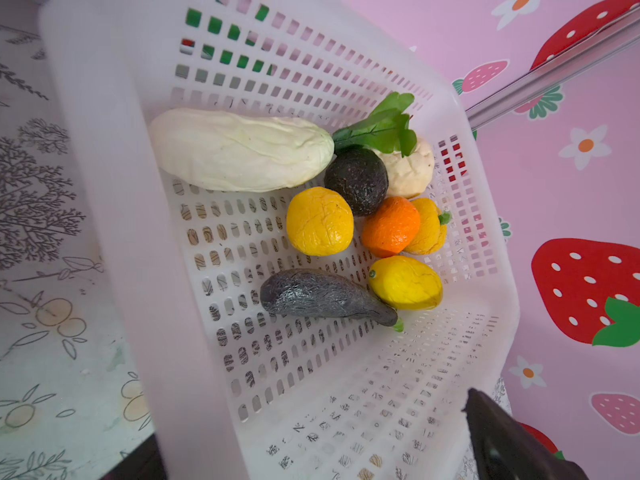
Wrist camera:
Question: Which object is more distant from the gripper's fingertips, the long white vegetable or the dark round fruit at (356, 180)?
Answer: The dark round fruit

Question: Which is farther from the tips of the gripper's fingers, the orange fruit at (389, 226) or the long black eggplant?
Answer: The orange fruit

